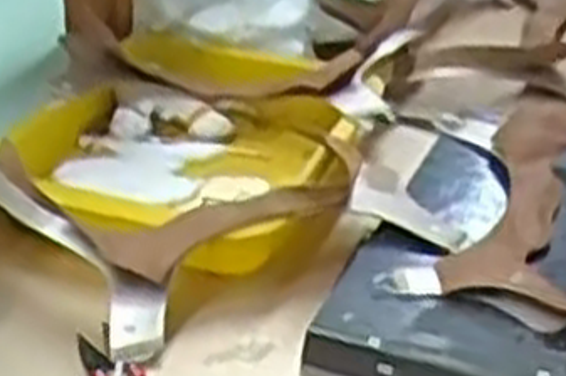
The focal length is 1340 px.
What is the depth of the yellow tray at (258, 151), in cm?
85.6
